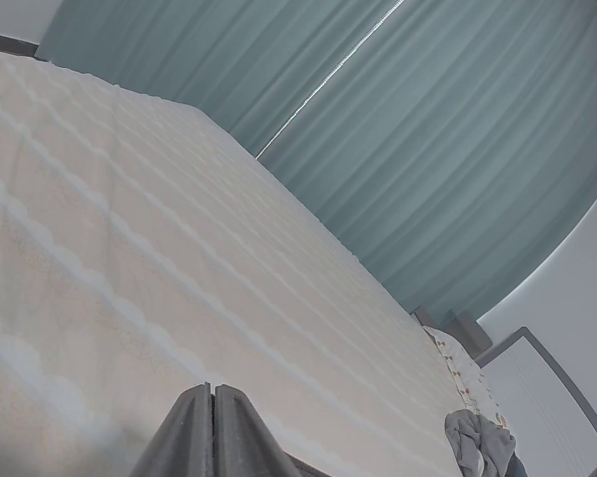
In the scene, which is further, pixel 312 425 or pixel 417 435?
pixel 417 435

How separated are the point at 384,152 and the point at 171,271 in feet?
4.712

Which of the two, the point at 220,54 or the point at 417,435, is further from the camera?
the point at 220,54

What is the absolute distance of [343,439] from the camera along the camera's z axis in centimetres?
26.7

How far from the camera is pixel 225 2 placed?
48.00 inches

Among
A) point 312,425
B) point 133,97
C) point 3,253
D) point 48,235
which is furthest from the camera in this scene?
point 133,97

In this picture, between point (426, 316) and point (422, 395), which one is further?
point (426, 316)

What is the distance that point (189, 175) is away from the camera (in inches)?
17.91

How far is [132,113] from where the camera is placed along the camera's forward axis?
47.9 centimetres

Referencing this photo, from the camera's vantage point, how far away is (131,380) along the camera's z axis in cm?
13.7

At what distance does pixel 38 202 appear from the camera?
15.9 centimetres

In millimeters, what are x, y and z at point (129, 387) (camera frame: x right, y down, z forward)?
(-92, 87, 132)

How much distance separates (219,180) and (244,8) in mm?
1258

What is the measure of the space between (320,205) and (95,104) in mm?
1253

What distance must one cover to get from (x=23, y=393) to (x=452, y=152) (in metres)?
1.764

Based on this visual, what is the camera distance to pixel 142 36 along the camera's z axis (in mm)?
1252

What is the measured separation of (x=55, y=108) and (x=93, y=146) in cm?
8.7

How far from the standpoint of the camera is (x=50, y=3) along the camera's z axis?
1.074 metres

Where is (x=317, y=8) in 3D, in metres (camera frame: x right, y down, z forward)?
(0.161, -1.142, 1.249)

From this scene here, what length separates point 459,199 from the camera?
156.2cm

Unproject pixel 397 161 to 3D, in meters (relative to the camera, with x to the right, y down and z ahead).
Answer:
(0.518, -0.389, 1.493)

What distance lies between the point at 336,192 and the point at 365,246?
339 millimetres

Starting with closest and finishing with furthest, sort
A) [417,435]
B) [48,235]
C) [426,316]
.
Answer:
[48,235] < [417,435] < [426,316]
